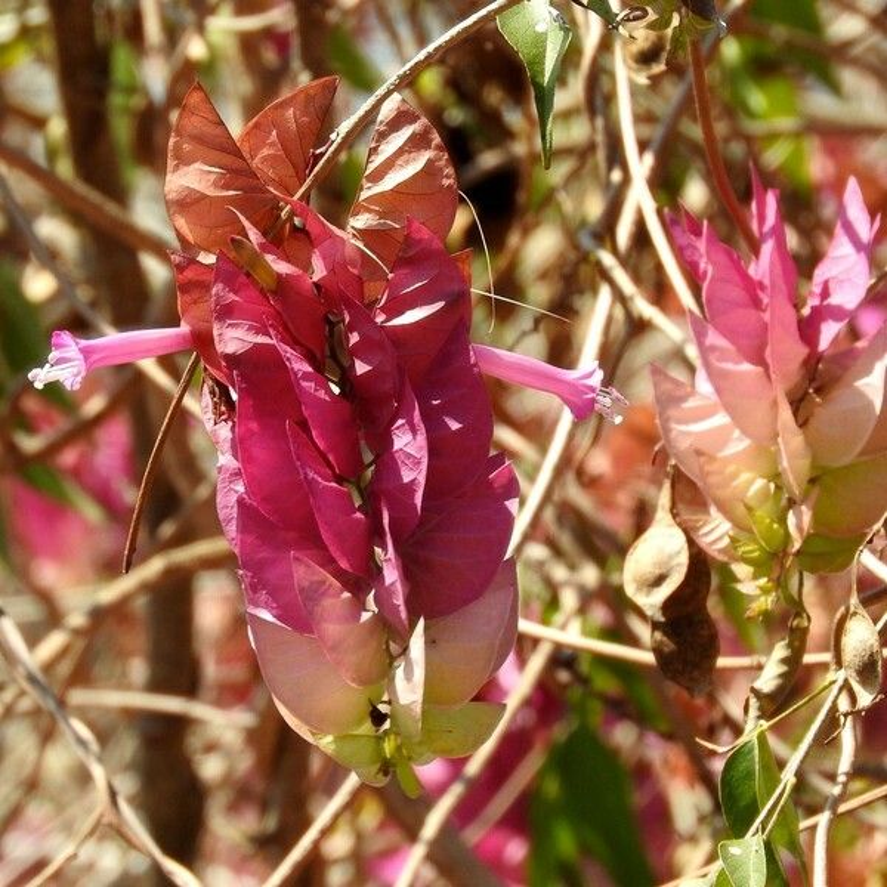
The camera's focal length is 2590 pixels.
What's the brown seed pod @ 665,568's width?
Around 1.1 cm, I'd say.
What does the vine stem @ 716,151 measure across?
It measures about 0.2 cm.
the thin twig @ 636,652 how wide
It's about 0.2 cm across.
